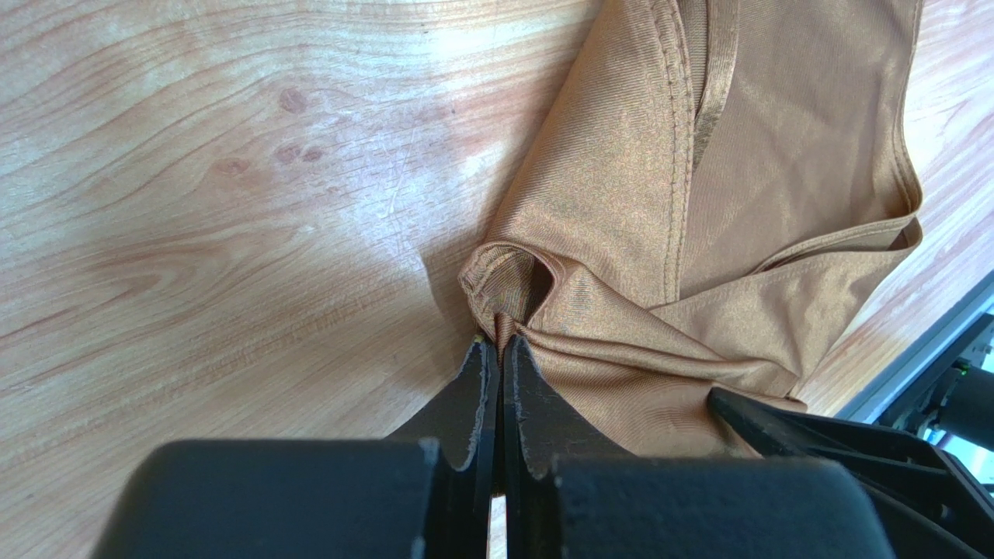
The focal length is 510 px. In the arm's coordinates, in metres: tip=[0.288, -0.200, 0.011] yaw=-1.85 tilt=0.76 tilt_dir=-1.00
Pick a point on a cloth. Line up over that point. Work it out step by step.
Cloth: at (681, 262)
Spot straight below the gripper: (489, 339)
Gap right in the picture ≈ 0.079 m
Gap up in the picture ≈ 0.014 m
Picture right, in the arm's axes = (cos(yaw), sin(yaw)) = (cos(-1.85), sin(-1.85)) = (-0.276, -0.961)
Picture up, in the arm's axes = (-sin(yaw), cos(yaw)) = (0.961, -0.276)
Move = gap right * picture right + gap up * picture up = 0.079 * (-0.276, -0.961) + 0.014 * (0.961, -0.276) = (-0.008, -0.080) m
New position = tip + move = (0.288, -0.200) + (-0.008, -0.080) = (0.280, -0.280) m
Distance to move = sqrt((-0.008)^2 + (-0.080)^2) = 0.080 m
Lined up before moving (within 0.02 m)? 0.080 >= 0.02, so no
